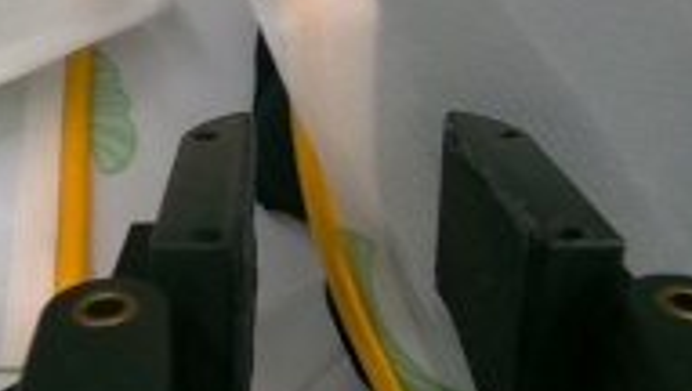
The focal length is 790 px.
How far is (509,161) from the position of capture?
96 mm

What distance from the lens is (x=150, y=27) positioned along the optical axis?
0.19 m

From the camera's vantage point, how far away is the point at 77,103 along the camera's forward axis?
0.581 ft

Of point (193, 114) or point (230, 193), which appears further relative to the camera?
point (193, 114)

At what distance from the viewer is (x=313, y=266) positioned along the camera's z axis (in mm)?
179

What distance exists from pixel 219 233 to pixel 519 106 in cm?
8.5

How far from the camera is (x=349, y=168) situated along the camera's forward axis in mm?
140

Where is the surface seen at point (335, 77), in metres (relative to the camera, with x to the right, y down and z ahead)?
(-0.002, -0.021, 0.141)

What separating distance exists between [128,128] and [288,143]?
3.7 centimetres

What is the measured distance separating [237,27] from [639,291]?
0.463 feet

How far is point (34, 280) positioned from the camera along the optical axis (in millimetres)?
162

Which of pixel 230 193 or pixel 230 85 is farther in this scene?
pixel 230 85

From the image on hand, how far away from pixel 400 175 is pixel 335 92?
0.02 metres

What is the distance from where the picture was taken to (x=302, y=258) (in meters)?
0.18

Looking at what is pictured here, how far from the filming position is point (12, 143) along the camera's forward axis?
17.1 centimetres

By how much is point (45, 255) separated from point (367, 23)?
0.273ft

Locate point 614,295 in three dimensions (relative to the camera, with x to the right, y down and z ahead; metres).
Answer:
(0.026, 0.009, 0.080)

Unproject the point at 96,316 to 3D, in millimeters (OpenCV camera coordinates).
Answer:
(-23, 11, 72)

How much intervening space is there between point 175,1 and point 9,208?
6.6 centimetres

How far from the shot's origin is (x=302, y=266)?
178mm
